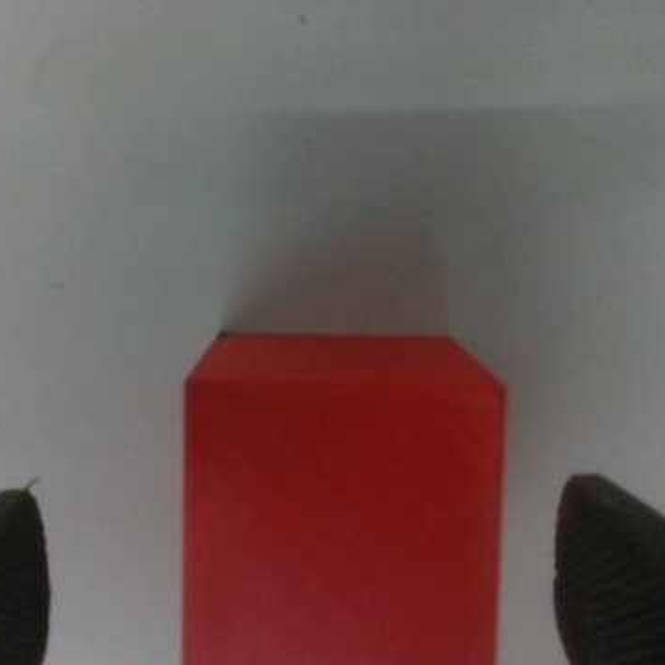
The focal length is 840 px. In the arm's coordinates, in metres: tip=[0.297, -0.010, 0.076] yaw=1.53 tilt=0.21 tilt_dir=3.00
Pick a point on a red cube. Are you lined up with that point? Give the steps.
Red cube: at (340, 499)
Spot straight below the gripper: (294, 513)
Error right in the picture ~ 0.008 m
Error up in the picture ~ 0.002 m
Picture right, in the arm's axes = (cos(yaw), sin(yaw)) = (cos(1.53), sin(1.53)) = (0.041, 0.999)
Picture up, in the arm's axes = (-sin(yaw), cos(yaw)) = (-0.999, 0.041)
Move = error right * picture right + error up * picture up = 0.008 * (0.041, 0.999) + 0.002 * (-0.999, 0.041) = (-0.002, 0.008) m
New position = tip + move = (0.297, -0.010) + (-0.002, 0.008) = (0.295, -0.002) m
Length of the move = sqrt((-0.002)**2 + 0.008**2) = 0.008 m
Lined up (within 0.02 m)? 0.008 < 0.02, so yes
